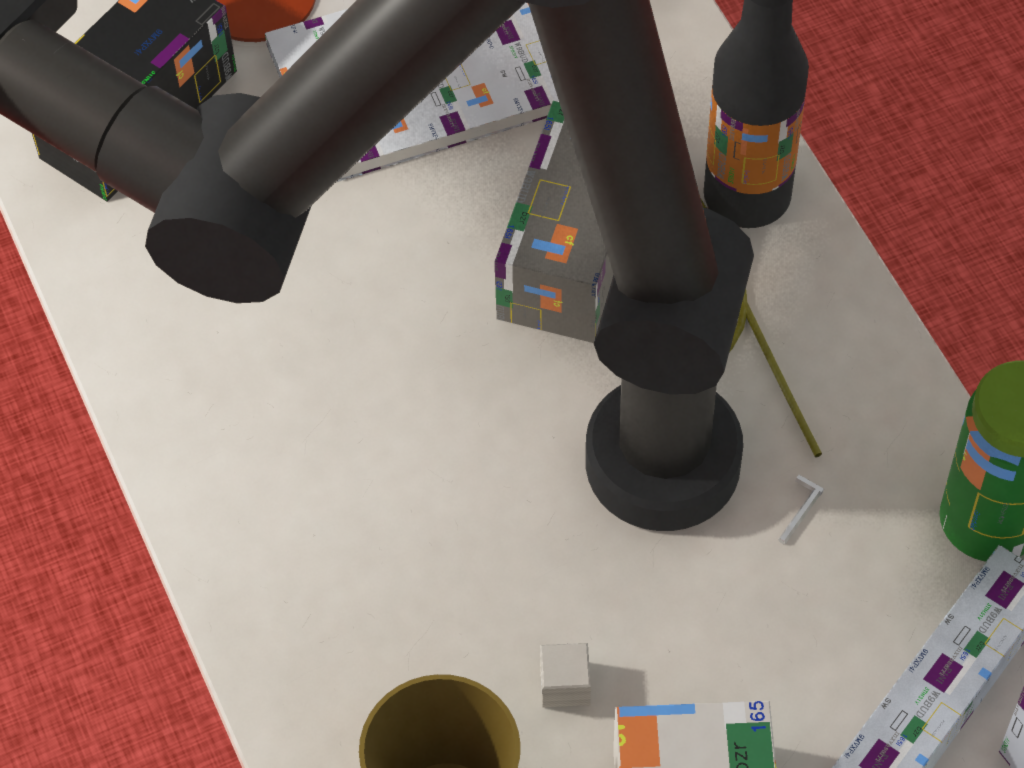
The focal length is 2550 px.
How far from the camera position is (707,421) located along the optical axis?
154.5cm

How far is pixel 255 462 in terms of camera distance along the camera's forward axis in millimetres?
1631

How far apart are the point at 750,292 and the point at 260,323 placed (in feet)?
1.07

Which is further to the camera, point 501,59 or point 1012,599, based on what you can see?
point 501,59

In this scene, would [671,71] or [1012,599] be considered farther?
[671,71]

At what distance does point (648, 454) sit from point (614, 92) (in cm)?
35.1

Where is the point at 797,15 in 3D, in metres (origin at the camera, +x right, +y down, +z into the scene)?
(0.293, -0.379, 2.618)

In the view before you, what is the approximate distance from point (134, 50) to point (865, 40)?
1.09 m

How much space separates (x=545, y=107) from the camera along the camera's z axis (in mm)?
1760

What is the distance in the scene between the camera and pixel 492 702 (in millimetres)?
1444

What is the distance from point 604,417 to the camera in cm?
160.4

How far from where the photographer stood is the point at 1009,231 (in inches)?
97.51

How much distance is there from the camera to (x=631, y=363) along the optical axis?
145.0 centimetres

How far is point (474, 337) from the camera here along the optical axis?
1677 mm

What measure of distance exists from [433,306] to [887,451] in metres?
0.31

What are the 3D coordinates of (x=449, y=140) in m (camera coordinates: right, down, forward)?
(-0.043, -0.167, 1.752)

